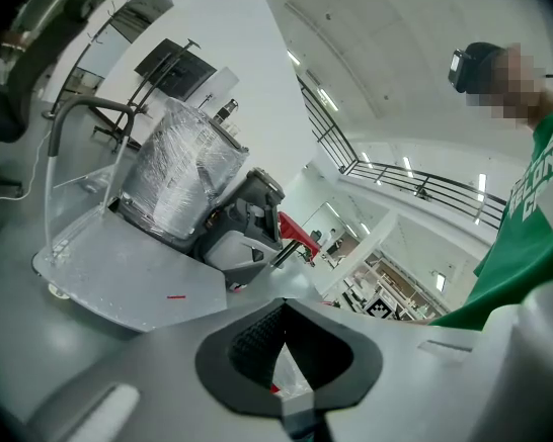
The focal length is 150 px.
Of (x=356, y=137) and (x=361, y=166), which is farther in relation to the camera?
(x=356, y=137)

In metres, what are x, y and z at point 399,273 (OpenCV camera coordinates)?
(2.422, 1.040, 2.434)

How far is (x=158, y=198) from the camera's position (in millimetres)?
908

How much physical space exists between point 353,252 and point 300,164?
208.4 centimetres

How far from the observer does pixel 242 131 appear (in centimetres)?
219.1

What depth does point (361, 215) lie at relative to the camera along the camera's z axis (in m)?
5.449

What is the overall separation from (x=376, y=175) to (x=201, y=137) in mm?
4649

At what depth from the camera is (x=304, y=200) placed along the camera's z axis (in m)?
5.940

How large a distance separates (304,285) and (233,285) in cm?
191.2

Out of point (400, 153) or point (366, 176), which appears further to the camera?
point (400, 153)

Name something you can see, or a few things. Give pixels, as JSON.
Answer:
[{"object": "cart", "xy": [113, 272]}, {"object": "film-wrapped drum", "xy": [180, 177]}]

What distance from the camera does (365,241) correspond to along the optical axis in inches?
114.18

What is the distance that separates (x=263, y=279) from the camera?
79.76 inches

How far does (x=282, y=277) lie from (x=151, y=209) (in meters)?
2.100

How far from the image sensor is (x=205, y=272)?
43.02 inches

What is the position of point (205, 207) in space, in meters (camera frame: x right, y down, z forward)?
(-0.535, -0.100, 1.103)

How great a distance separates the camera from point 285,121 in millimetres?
2308

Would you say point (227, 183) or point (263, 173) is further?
point (263, 173)
